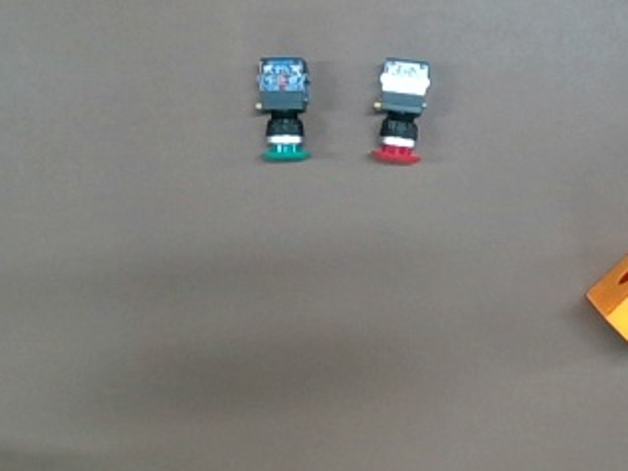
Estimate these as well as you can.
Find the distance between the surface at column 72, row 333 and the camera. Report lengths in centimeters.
68.1 centimeters.
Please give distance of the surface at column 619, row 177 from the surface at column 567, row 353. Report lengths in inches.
6.0 inches.
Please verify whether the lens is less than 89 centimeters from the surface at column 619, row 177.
Yes.
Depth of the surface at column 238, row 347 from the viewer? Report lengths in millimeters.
662 millimeters.
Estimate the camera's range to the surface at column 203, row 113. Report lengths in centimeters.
63.3 centimeters.
